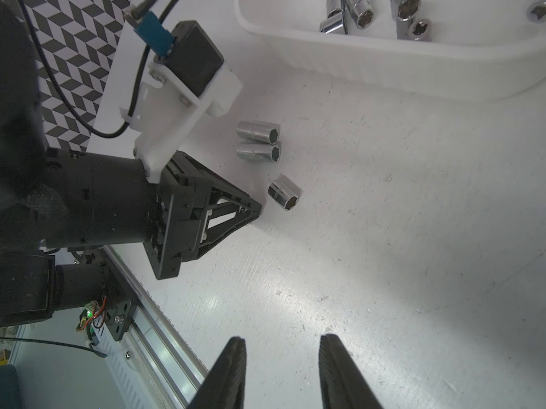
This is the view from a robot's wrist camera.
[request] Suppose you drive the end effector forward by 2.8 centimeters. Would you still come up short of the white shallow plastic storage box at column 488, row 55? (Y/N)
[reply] Y.
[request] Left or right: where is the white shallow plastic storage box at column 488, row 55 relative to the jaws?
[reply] Right.
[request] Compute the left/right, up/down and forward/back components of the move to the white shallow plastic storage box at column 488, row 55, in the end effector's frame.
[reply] Right by 9.5 centimeters, up by 9.9 centimeters, forward by 5.8 centimeters.
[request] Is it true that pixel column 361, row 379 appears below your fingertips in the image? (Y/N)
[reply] Y.
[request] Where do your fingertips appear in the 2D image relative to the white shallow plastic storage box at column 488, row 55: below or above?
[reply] Below.
